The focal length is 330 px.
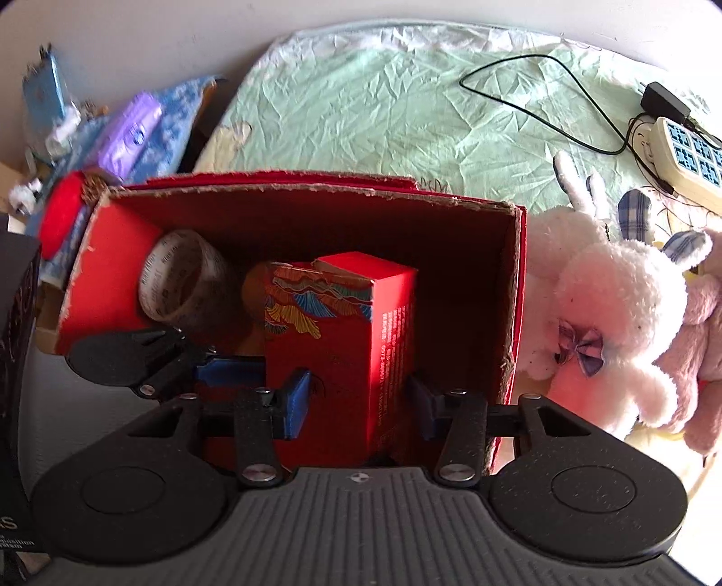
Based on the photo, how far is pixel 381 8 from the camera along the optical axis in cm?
38.0

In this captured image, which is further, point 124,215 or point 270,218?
point 124,215

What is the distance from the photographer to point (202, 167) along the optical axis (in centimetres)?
37.7

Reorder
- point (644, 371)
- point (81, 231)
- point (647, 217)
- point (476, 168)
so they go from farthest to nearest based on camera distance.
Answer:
point (81, 231) → point (476, 168) → point (647, 217) → point (644, 371)

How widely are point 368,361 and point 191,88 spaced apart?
615 millimetres

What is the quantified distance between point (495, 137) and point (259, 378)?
314 mm

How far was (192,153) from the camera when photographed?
50.8cm

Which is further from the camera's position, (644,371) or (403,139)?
(403,139)

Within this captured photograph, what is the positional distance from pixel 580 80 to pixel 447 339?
39.1 centimetres

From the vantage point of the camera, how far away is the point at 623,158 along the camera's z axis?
0.27m

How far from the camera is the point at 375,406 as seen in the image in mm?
126

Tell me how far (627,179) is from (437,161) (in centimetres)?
21.7

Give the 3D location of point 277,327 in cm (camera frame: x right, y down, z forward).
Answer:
(-3.9, 1.6, 15.3)

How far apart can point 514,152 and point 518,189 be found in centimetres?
4.8

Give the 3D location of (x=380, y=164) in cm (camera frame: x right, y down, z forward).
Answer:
(1.8, -12.7, 31.9)

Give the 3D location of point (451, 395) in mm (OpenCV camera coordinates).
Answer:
(26, 30, 93)

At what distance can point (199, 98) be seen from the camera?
45.4cm

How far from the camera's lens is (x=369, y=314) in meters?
0.12

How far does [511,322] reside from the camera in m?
0.12

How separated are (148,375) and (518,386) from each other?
9.72 inches

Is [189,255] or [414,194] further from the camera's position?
[189,255]

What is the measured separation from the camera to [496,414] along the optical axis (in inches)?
3.34

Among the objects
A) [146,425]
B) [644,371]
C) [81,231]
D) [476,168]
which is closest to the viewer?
[146,425]
